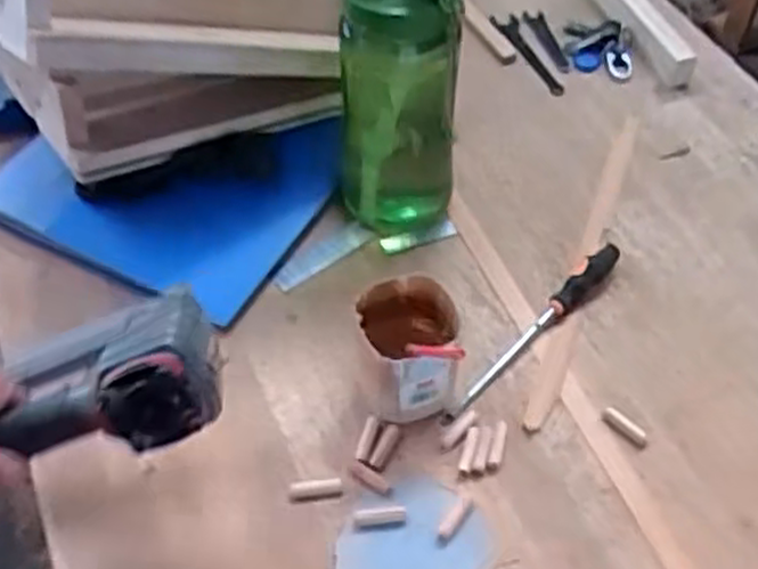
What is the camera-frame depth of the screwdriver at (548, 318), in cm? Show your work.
Edges: (448, 417), (618, 248)
True size across the view ≈ 20.5 cm
Apparent size = √((618 - 448)² + (417 - 248)²) = 240 px
Focal length ≈ 880 px
Depth = focal length × true size / apparent size = 880 × 20.5 / 240 = 75.2 cm
